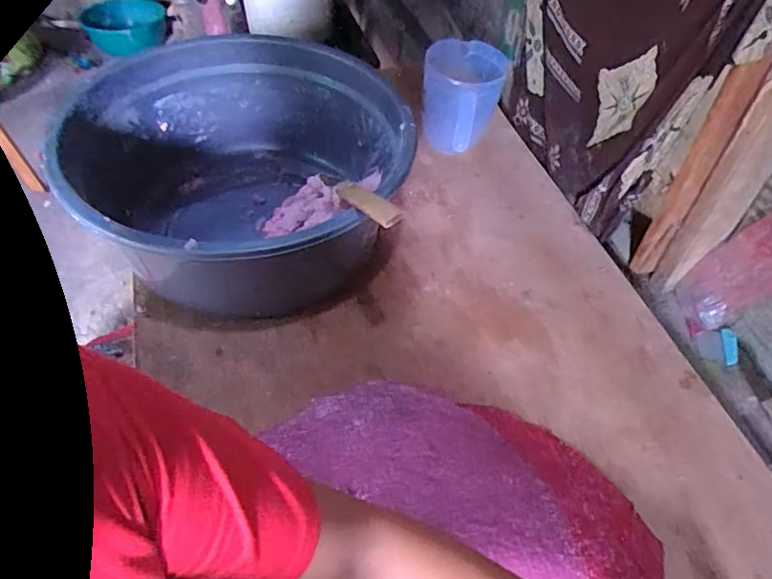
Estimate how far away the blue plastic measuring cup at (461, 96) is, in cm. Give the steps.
Edge pixels: (456, 39), (456, 154)
True size ~ 18.2 cm
Size in pixels = 154 - 39 = 115 px
Focal length ~ 550 px
Depth = focal length * true size / size in pixels = 550 * 18.2 / 115 = 87.0 cm
